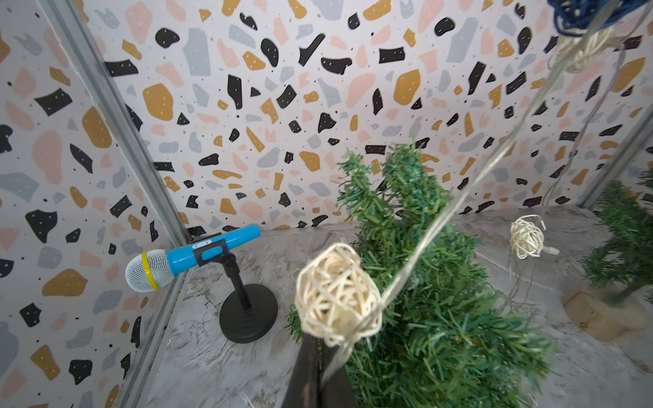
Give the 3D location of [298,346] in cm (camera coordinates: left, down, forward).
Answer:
(5.3, 25.2, 44.7)

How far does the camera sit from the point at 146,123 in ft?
1.637

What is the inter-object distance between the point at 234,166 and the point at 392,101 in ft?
1.272

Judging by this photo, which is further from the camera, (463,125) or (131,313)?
(463,125)

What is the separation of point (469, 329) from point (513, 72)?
0.581 meters

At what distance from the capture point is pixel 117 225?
0.465 m

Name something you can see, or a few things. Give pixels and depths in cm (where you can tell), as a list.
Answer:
- cream ball [336,293]
- blue toy microphone [191,260]: 33.7 cm

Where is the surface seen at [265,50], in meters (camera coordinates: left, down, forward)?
(0.114, -0.266, 0.450)

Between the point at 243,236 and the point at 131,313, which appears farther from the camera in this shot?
the point at 131,313

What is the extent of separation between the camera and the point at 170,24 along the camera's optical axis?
0.411 meters

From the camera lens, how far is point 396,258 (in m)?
0.167

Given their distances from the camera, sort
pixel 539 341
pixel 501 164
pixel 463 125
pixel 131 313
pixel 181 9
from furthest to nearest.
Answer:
pixel 501 164 > pixel 463 125 > pixel 131 313 > pixel 181 9 > pixel 539 341

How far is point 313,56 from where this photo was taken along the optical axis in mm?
464

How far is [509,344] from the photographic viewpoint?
0.147m

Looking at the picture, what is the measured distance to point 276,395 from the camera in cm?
38.0

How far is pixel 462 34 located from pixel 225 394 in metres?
0.734

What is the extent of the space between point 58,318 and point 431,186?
53.3 cm

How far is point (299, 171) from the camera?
60.3cm
